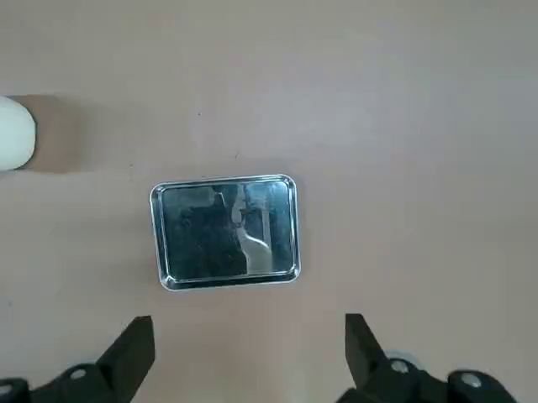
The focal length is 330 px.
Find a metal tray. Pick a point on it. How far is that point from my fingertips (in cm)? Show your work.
Where the fingertips would meet: pixel (252, 316), depth: about 15.6 cm
Metal tray: pixel (227, 231), depth: about 61.1 cm
Forward = object depth - fingertip depth = 61.1 - 15.6 = 45.5 cm
Right of the fingertips: about -7.1 cm
Down from the fingertips: about -0.1 cm
Straight-line distance = sqrt(forward^2 + right^2 + down^2) = sqrt(45.5^2 + (-7.1)^2 + (-0.1)^2) = 46.1 cm
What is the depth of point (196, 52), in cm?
57.4
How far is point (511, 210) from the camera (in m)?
0.623
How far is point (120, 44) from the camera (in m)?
0.570
